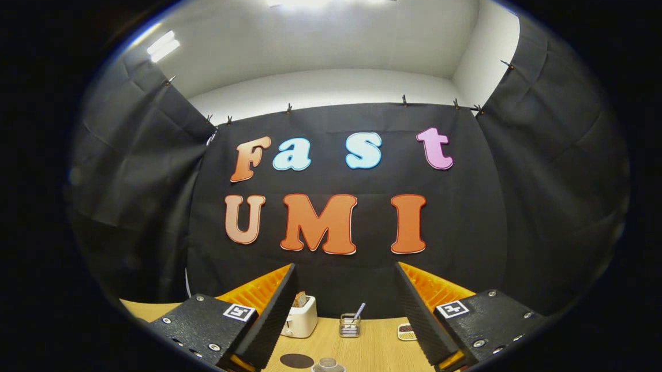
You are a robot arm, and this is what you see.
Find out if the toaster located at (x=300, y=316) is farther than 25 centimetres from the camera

Yes.

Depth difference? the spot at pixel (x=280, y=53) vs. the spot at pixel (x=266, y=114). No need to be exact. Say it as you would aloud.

Sixty-three centimetres.

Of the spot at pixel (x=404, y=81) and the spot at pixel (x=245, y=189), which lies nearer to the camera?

The spot at pixel (x=245, y=189).

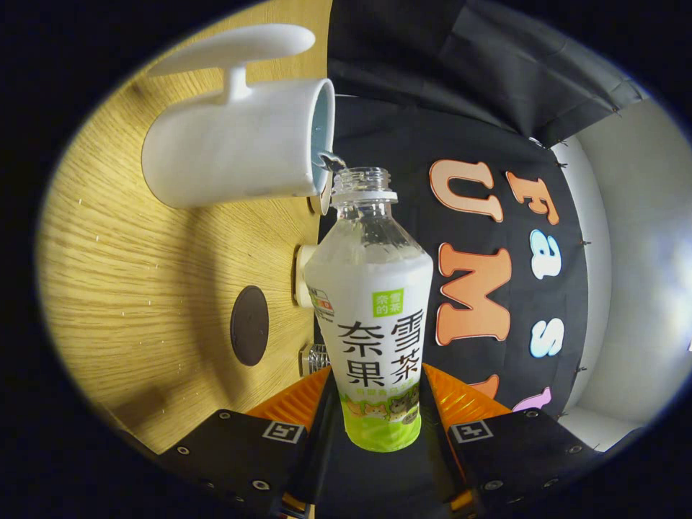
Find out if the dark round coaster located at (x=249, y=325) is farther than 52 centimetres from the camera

No.

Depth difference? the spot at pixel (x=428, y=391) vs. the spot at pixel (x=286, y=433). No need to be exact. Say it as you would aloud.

Four centimetres.

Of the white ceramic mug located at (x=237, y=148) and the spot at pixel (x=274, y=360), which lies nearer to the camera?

The white ceramic mug located at (x=237, y=148).

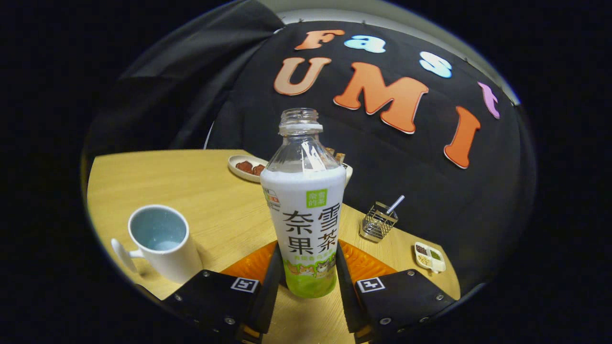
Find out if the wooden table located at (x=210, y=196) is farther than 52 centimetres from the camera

No.

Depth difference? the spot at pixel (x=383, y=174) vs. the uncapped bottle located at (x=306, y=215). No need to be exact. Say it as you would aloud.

Forty-three centimetres.

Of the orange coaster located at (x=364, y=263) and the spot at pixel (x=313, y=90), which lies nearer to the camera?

The orange coaster located at (x=364, y=263).

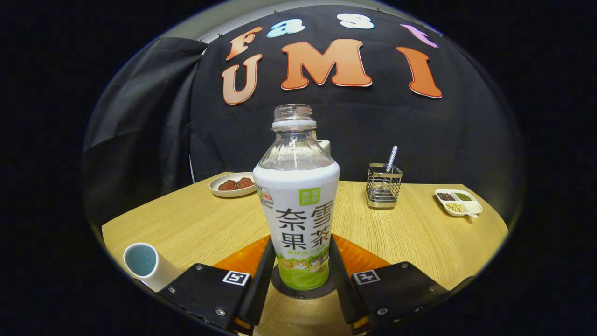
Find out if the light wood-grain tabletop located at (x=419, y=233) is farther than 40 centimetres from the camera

No.

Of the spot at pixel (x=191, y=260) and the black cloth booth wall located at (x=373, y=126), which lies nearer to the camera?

The spot at pixel (x=191, y=260).

